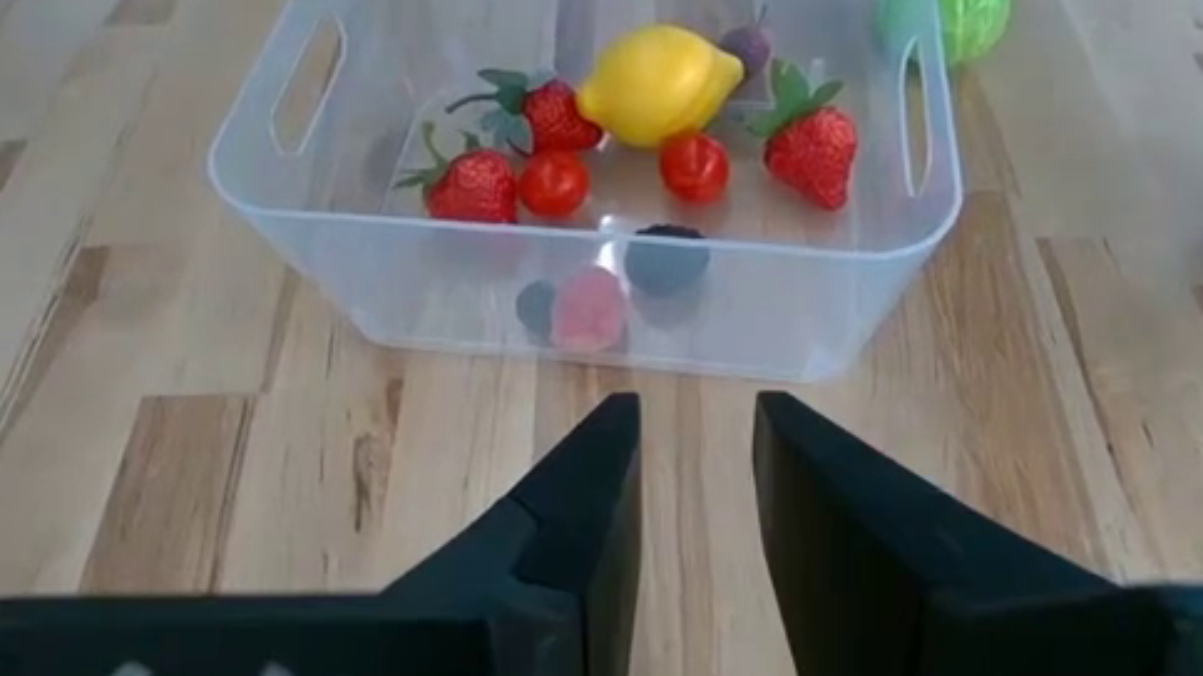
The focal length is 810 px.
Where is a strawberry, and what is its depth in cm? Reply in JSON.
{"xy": [806, 127], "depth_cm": 28.4}
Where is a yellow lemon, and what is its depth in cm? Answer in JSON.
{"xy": [652, 95], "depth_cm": 27.7}
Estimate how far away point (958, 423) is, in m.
0.254
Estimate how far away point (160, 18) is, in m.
0.370
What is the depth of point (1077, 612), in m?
0.041
